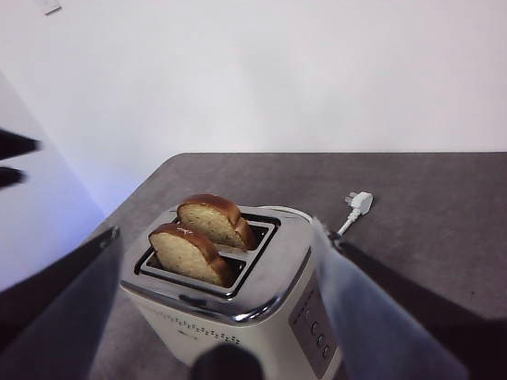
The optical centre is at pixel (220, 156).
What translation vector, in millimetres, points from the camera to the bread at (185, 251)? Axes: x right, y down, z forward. (-39, 105, 466)
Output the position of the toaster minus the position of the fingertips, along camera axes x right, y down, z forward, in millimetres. (46, 122, 257)
